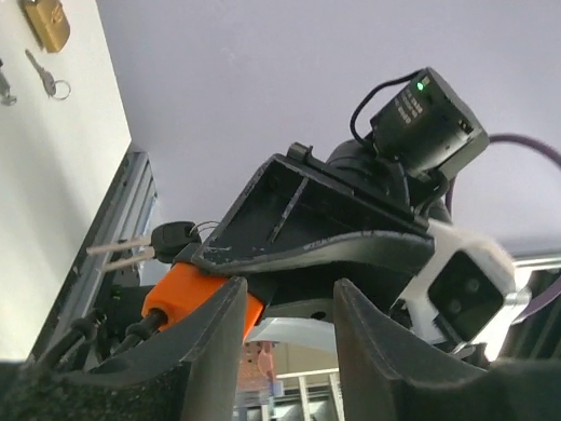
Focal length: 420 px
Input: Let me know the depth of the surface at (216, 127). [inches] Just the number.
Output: 26.4
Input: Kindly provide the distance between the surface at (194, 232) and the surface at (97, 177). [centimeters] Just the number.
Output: 29.1
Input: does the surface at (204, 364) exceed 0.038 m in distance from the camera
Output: Yes
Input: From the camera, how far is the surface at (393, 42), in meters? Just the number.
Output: 0.619
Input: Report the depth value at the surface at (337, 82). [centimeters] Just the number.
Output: 64.7
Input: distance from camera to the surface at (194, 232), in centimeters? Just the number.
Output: 21.4
